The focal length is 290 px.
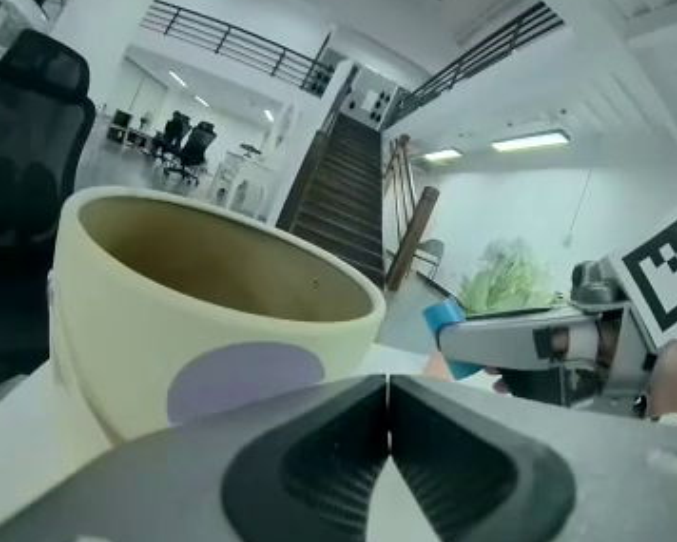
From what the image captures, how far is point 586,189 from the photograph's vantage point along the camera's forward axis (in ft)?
7.092

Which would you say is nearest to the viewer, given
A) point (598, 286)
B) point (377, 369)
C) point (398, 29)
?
point (598, 286)

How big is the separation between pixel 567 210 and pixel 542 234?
0.379 metres

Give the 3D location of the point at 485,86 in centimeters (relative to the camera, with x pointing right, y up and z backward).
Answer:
(154.0, 196.9, -242.3)

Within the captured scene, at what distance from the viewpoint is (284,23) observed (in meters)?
4.756

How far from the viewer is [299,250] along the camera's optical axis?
23.8cm

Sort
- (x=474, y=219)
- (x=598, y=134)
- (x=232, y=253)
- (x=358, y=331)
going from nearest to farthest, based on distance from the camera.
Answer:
(x=358, y=331)
(x=232, y=253)
(x=598, y=134)
(x=474, y=219)

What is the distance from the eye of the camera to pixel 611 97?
4.937 feet

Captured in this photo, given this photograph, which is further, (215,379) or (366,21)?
(366,21)

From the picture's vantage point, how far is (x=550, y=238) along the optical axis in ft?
8.180

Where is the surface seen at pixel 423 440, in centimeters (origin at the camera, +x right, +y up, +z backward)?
(2.7, -5.8, -8.8)

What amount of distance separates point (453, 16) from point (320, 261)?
6599mm

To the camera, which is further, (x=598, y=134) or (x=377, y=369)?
(x=598, y=134)

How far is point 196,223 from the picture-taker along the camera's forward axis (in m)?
0.213

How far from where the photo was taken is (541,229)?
8.650 ft

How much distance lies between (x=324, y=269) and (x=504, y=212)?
3720 millimetres

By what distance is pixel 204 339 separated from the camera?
81 millimetres

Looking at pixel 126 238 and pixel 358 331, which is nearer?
pixel 358 331

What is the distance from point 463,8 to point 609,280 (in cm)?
639.0

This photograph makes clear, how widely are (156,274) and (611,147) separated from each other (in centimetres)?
350.1

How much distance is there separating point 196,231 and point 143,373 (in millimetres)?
156

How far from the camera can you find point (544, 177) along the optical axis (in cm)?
269.8

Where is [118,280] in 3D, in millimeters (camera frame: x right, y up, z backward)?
(-64, -4, -76)
